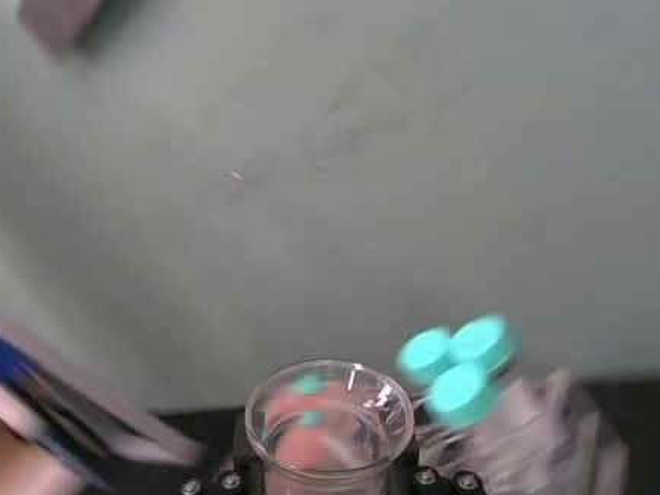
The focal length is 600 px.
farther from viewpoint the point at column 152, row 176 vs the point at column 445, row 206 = The point at column 152, row 176
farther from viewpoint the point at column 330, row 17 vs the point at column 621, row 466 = The point at column 330, row 17
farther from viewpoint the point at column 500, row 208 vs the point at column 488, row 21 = The point at column 500, row 208
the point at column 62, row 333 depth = 166.5 cm
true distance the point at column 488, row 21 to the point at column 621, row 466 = 41.5 cm
